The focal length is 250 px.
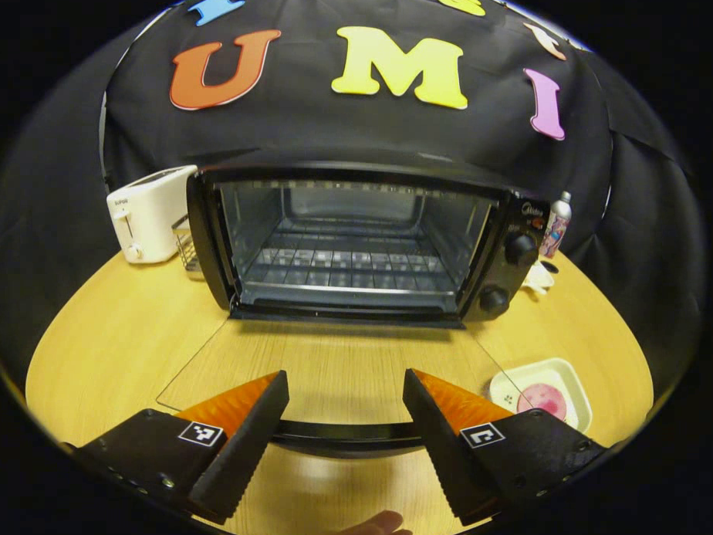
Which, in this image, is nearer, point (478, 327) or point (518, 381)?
point (518, 381)

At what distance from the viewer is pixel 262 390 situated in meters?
0.112

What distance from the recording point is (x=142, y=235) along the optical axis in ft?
0.975

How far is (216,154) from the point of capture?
480mm

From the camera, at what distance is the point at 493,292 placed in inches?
8.85

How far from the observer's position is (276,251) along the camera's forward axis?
1.030 ft

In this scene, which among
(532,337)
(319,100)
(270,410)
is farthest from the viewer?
(319,100)

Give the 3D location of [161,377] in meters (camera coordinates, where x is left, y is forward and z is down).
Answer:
(0.208, 0.176, 0.132)

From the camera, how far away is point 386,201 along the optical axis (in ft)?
1.339

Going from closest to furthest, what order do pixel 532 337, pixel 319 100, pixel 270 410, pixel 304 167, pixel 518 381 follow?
pixel 270 410
pixel 304 167
pixel 518 381
pixel 532 337
pixel 319 100

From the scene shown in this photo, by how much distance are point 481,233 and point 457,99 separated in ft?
1.645

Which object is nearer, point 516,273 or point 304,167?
point 304,167

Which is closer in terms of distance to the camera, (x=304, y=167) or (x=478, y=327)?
(x=304, y=167)

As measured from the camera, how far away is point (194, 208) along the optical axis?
6.84 inches

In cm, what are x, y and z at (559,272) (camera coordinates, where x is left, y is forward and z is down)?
(-45.1, 41.2, 1.0)

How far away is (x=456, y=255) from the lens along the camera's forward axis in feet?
0.862

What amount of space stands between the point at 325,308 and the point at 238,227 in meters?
0.133

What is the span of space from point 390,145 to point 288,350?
519 mm

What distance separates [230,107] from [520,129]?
740 mm

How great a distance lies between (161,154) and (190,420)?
2.421 feet

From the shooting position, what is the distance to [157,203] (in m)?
0.291

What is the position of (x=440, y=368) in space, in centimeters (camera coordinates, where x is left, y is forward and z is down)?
(-8.9, 22.9, 12.0)

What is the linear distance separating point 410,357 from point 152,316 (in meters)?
0.339
